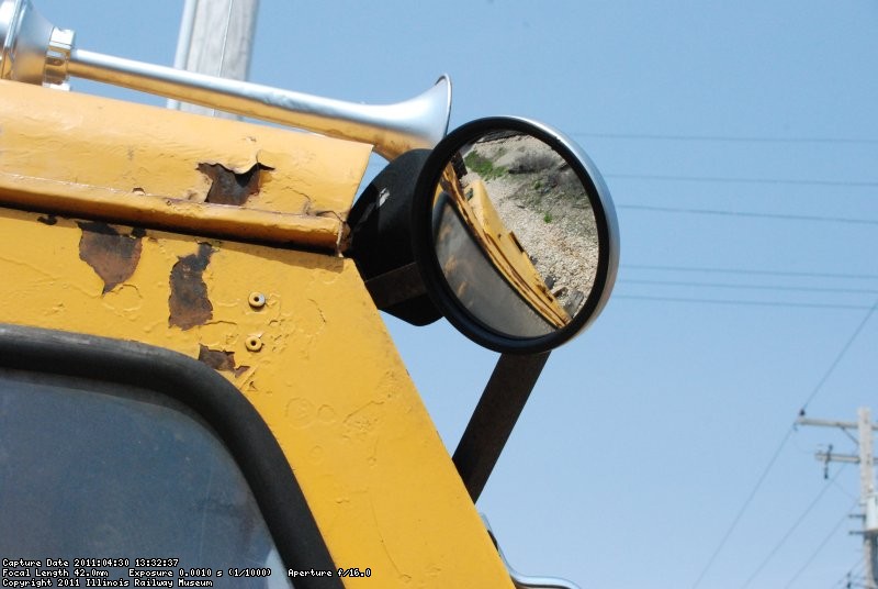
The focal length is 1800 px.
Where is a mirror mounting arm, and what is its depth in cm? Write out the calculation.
Location: (496, 418)
Endpoints: (464, 485), (527, 354)
Size in pixels = √((527 - 464)² + (485 - 354)²) = 145 px
Real size ≈ 13.6 cm
Distance from the camera = focal length · real size / size in pixels = 1800 · 13.6 / 145 = 168.8 cm
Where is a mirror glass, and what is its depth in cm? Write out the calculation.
Location: (516, 234)
Endpoints: (490, 131), (542, 335)
Size in pixels = √((542 - 490)² + (335 - 131)²) = 211 px
Real size ≈ 18.2 cm
Distance from the camera = focal length · real size / size in pixels = 1800 · 18.2 / 211 = 155.3 cm
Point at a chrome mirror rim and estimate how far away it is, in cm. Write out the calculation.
Location: (434, 264)
Endpoints: (473, 121), (554, 347)
Size in pixels = √((554 - 473)² + (347 - 121)²) = 240 px
Real size ≈ 20.4 cm
Distance from the camera = focal length · real size / size in pixels = 1800 · 20.4 / 240 = 153.0 cm
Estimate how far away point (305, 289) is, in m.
1.490
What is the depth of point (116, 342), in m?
1.445
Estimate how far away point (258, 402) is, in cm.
145.6
